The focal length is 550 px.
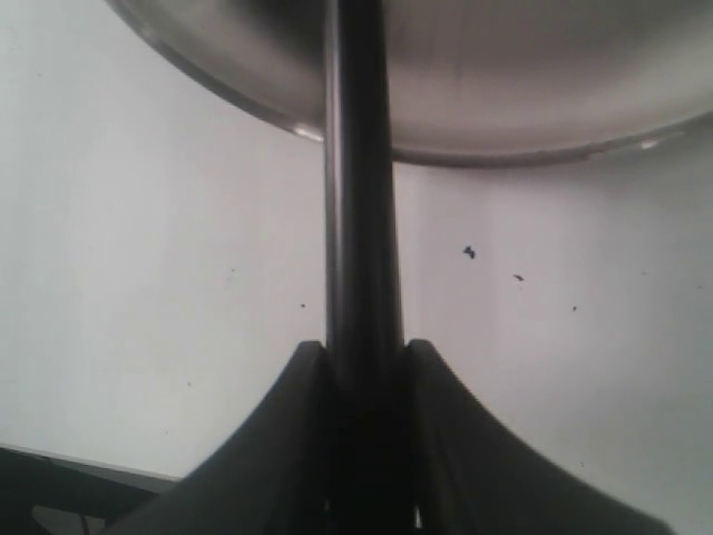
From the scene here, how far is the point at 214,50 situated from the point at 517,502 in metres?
0.130

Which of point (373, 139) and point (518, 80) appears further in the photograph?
point (518, 80)

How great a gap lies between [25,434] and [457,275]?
0.472ft

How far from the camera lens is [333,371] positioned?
102 mm

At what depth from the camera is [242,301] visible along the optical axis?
0.162 metres

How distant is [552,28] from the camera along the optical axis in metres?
0.141

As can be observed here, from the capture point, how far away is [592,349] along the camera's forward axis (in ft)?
0.482

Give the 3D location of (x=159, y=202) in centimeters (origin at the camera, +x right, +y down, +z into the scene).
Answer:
(-5.9, -1.3, 16.5)

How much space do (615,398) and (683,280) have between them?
35 millimetres

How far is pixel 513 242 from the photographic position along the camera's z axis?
0.489ft

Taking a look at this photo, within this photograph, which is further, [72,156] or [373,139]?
[72,156]

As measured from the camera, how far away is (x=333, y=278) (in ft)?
0.348

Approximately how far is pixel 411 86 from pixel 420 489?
0.318 ft

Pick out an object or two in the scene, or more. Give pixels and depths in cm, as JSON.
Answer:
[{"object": "knife", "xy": [362, 223], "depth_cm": 10.6}]

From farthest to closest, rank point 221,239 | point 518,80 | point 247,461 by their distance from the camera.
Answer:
point 221,239, point 518,80, point 247,461

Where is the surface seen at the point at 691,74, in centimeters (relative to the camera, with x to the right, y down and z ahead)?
(8.1, -4.1, 13.4)

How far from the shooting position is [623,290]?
145mm

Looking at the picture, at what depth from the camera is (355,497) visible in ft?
0.312
